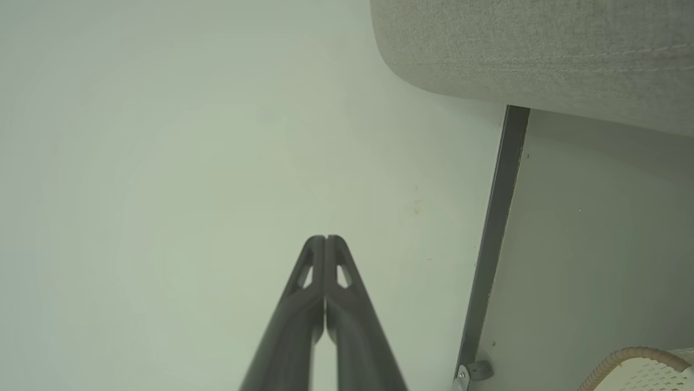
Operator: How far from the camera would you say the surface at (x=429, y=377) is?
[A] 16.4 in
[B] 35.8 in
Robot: B
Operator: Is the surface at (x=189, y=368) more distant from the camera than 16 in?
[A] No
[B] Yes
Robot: B
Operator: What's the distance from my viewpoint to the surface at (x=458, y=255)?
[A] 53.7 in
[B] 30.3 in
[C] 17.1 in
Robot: B
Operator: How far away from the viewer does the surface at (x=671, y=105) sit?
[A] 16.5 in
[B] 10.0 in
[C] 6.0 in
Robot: C
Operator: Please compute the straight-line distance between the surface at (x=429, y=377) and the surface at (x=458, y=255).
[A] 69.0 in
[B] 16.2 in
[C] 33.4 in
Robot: B
